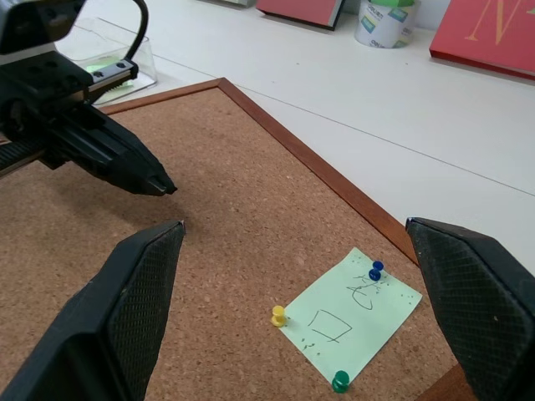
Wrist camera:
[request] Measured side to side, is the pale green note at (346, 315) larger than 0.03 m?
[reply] Yep.
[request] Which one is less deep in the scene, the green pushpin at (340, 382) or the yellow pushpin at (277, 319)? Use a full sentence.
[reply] From the camera's viewpoint, the closer of the green pushpin at (340, 382) and the yellow pushpin at (277, 319) is the green pushpin.
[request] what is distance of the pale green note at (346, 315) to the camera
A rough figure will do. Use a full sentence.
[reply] The camera's distance to the pale green note at (346, 315) comes out to 0.19 m.
